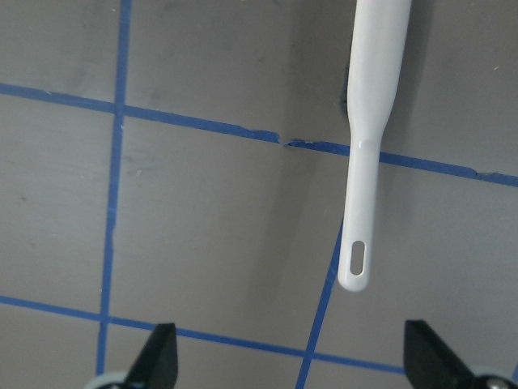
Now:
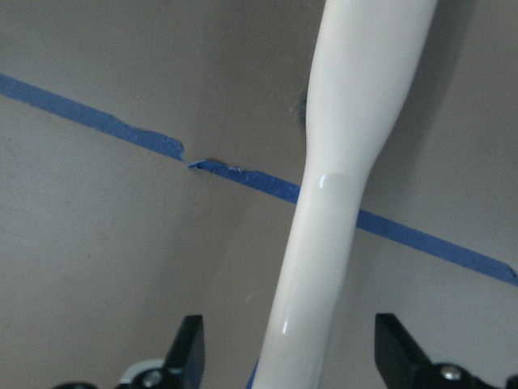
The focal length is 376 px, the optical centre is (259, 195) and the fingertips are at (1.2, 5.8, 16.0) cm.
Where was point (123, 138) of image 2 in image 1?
[246, 137]
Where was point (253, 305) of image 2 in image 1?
[328, 215]
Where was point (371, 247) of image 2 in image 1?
[391, 172]
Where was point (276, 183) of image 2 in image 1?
[332, 146]
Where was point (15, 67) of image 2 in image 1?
[183, 109]
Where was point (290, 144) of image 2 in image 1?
[337, 123]
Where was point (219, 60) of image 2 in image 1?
[292, 85]
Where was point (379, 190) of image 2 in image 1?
[390, 139]
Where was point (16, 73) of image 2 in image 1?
[184, 112]
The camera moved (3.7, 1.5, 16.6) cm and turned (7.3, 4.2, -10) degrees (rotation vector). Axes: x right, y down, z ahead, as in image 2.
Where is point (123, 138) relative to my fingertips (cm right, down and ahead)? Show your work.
In image 1: (246, 137)
Lens distortion: small
Without the rotation = (246, 137) rotated by (-7.3, -4.2, 10) degrees = (225, 181)
Shift in x = 225 - 123 = 102 px
Pixels from centre = 225 - 259 = -34 px
Depth = (focal length × move right - pixels from centre × move ahead) / shift = (376 × 3.7 - (-34) × 16.6) / 102 = (1391.2 - (-564.4)) / 102 = 1955.6 / 102 = 19.2 cm
Right of the camera = (x - centre x) × depth / focal length = (123 - 259) × 19.2 / 376 = -6.9 cm
Down from the camera = (y - centre y) × depth / focal length = (138 - 195) × 19.2 / 376 = -2.9 cm
Offset = (right, down, depth) - fingertips = (-6.9, -2.9, 19.2) - (1.2, 5.8, 16.0) = (-8.1, -8.7, 3.2) cm
Is that point where the fingertips would close? no
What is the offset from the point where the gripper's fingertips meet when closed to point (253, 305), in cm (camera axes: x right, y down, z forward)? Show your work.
In image 1: (328, 215)
Lens distortion: small
Without the rotation = (328, 215) rotated by (-7.3, -4.2, 10) degrees = (292, 272)
Shift in x = 292 - 253 = 39 px
Pixels from centre = 292 - 259 = 33 px
Depth = (focal length × move right - pixels from centre × move ahead) / shift = (376 × 3.7 - 33 × 16.6) / 39 = (1391.2 - 547.8) / 39 = 843.4 / 39 = 21.6 cm
Right of the camera = (x - centre x) × depth / focal length = (253 - 259) × 21.6 / 376 = -0.3 cm
Down from the camera = (y - centre y) × depth / focal length = (305 - 195) × 21.6 / 376 = 6.3 cm
Offset = (right, down, depth) - fingertips = (-0.3, 6.3, 21.6) - (1.2, 5.8, 16.0) = (-1.5, 0.5, 5.6) cm
Is that point where the fingertips would close? no
